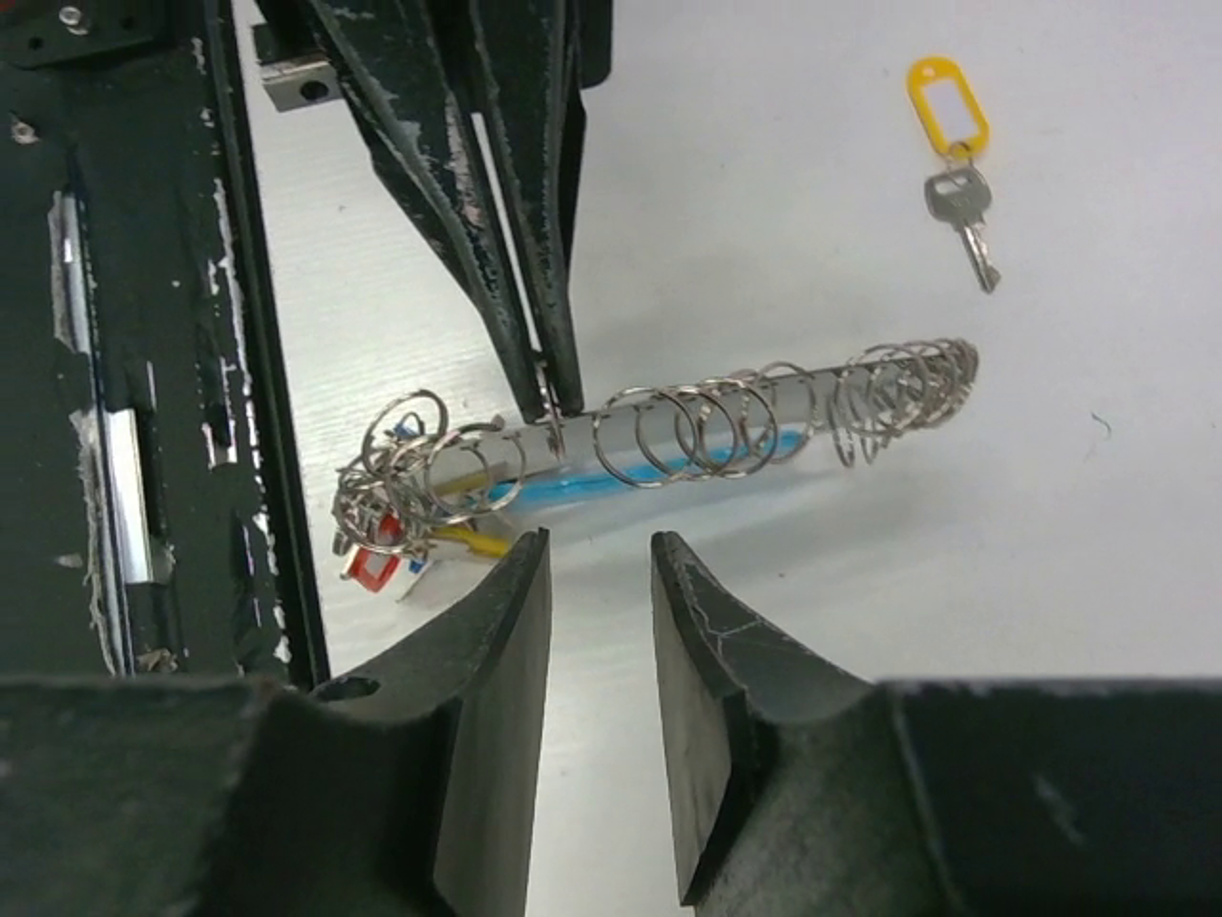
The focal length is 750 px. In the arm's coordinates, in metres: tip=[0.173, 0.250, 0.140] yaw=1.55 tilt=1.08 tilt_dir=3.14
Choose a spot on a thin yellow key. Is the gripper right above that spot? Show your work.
Thin yellow key: pixel (948, 109)
Where the gripper would land: (613, 574)
Error right in the picture ≈ 0.138 m
Error up in the picture ≈ 0.189 m
Picture right, in the arm's axes = (cos(yaw), sin(yaw)) = (cos(1.55), sin(1.55)) = (0.021, 1.000)
Picture up, in the arm's axes = (-sin(yaw), cos(yaw)) = (-1.000, 0.021)
Move = error right * picture right + error up * picture up = 0.138 * (0.021, 1.000) + 0.189 * (-1.000, 0.021) = (-0.186, 0.142) m
Goal = tip + move = (0.173, 0.250) + (-0.186, 0.142) = (-0.013, 0.392) m
Length of the move = sqrt((-0.186)^2 + 0.142^2) = 0.234 m
Lined up (within 0.02 m)? 0.234 >= 0.02, so no
